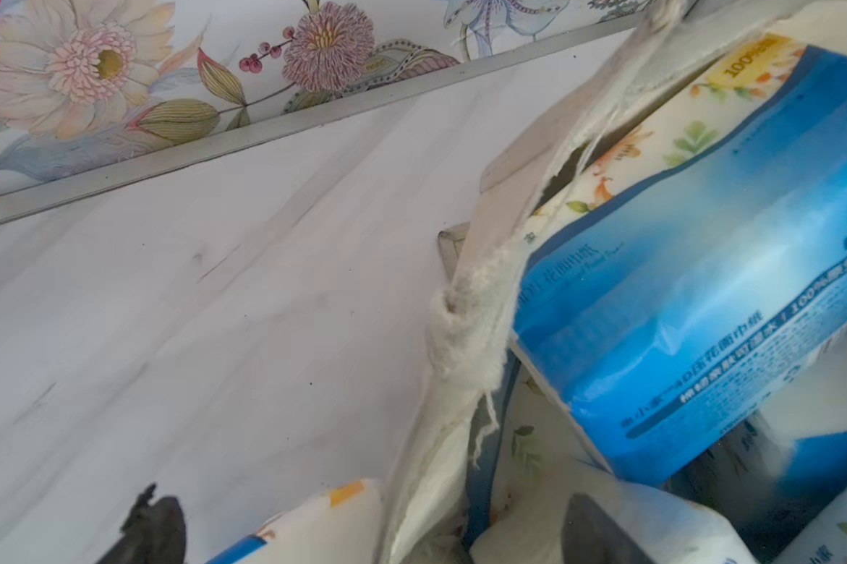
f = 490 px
Would a small leftward shift of the gripper, as seen by the wrist camera, take it away from or toward the blue-and-white tissue pack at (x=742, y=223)? Return JSON.
Answer:
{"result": "away from"}
Which direction, left or right, do you sweep the blue-and-white tissue pack to get it farther from the gripper, as the camera sees it? Return JSON.
Answer:
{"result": "right"}
